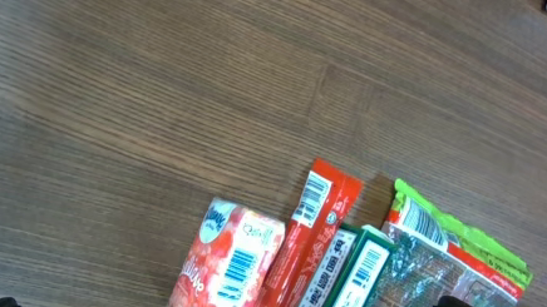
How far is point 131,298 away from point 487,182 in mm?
263

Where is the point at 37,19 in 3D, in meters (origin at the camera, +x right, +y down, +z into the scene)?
(-0.123, -0.070, 0.202)

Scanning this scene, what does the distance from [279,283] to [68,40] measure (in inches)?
7.15

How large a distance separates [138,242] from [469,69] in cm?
25.6

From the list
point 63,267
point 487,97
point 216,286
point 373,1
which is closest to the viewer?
point 216,286

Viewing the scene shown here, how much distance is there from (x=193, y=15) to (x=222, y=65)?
32mm

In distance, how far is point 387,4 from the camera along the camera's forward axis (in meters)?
0.282

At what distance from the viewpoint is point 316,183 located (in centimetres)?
25.6

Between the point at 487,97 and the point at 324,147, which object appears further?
the point at 487,97

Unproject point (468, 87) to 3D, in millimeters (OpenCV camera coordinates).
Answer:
(137, -47, 308)

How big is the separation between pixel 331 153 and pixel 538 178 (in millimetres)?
181

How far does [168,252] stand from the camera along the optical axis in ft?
0.748

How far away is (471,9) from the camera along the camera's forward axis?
309 mm

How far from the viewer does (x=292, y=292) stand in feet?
0.802

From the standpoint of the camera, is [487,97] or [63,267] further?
[487,97]

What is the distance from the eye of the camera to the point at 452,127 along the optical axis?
0.995ft

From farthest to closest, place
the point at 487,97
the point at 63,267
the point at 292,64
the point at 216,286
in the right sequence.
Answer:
the point at 487,97, the point at 292,64, the point at 63,267, the point at 216,286

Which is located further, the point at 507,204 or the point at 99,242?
the point at 507,204

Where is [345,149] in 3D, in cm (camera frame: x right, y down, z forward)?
(4.6, -0.2, 27.1)

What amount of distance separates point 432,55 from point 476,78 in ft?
0.135

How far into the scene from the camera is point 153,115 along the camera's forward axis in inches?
8.86

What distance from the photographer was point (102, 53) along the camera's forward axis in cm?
21.5

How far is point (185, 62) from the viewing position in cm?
23.2
